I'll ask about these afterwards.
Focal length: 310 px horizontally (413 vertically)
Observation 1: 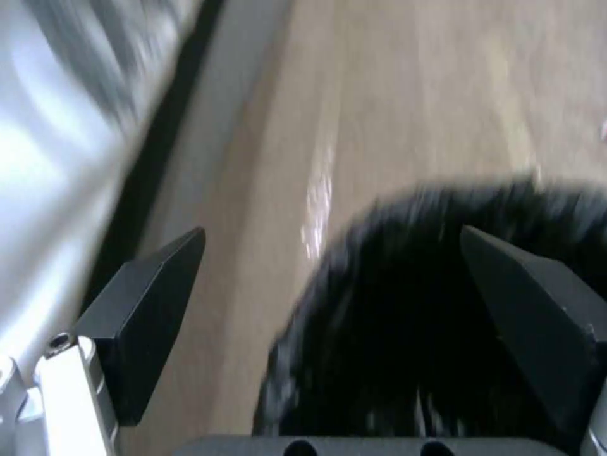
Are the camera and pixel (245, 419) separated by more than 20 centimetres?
Yes

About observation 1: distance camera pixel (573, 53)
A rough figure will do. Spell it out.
Sixty centimetres

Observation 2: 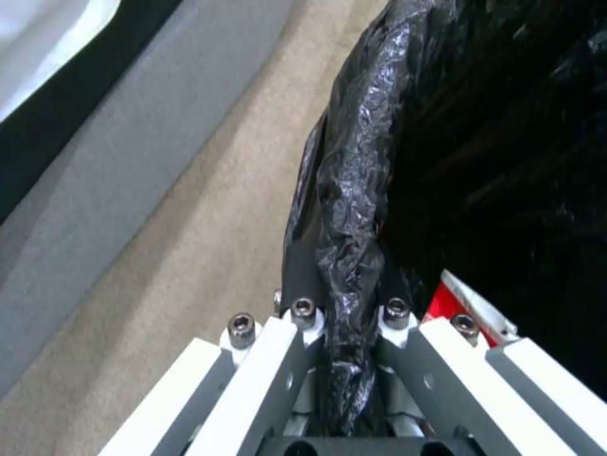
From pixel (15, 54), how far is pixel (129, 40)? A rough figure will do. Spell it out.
Fifteen centimetres

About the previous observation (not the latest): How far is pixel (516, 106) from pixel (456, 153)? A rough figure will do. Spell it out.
Fourteen centimetres

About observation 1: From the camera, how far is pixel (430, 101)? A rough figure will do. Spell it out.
Fifty-eight centimetres

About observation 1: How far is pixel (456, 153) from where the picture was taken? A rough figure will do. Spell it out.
Fifty-three centimetres

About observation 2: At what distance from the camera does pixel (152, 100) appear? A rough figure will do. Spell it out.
Forty-three centimetres

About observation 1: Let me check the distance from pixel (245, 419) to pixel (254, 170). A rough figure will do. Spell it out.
Thirty-one centimetres

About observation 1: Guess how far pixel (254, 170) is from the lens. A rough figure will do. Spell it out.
Fifty-seven centimetres

